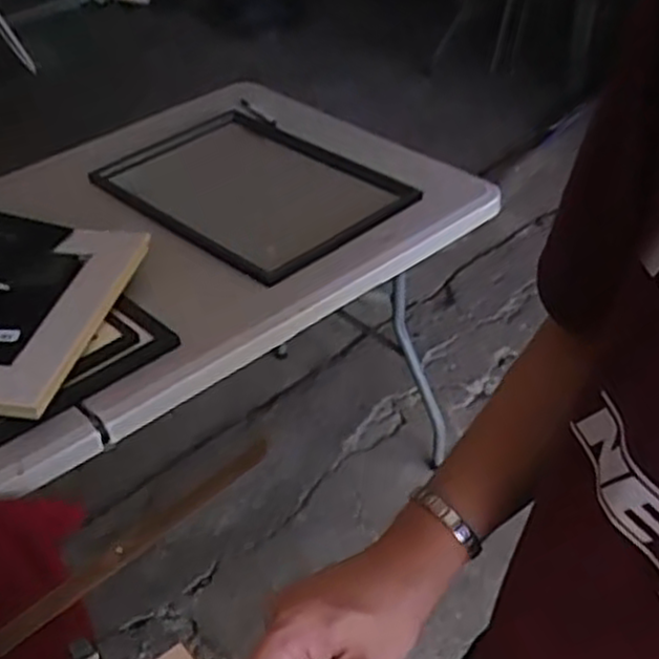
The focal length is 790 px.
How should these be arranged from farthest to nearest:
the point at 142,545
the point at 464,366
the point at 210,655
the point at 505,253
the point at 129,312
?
1. the point at 505,253
2. the point at 464,366
3. the point at 210,655
4. the point at 129,312
5. the point at 142,545

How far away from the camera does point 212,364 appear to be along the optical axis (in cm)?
103.8

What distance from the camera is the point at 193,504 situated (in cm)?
81.8

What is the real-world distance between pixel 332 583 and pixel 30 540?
21.26 inches

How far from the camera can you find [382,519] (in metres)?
1.732

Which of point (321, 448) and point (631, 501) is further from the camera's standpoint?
point (321, 448)

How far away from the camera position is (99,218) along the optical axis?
1465 mm

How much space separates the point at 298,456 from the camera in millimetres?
1891

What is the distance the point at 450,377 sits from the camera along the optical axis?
2.110m

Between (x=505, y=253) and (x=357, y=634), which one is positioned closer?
(x=357, y=634)

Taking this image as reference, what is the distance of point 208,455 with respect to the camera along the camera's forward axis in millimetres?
1911

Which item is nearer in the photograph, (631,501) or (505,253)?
(631,501)

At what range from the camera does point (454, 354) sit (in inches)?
86.00

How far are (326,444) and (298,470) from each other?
0.109 metres

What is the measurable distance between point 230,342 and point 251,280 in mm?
132

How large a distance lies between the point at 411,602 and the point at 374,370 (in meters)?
1.708

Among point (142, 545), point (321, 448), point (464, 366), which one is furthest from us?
point (464, 366)

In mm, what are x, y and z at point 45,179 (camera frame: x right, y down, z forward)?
(-511, -267, 1441)

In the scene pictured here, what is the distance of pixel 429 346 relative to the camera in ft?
7.261

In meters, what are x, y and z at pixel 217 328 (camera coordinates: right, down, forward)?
(-0.153, 0.000, 1.080)

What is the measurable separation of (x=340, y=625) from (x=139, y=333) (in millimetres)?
722

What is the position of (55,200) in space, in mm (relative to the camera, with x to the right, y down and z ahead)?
(-492, -228, 1432)

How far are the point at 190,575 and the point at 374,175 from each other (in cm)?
88.8
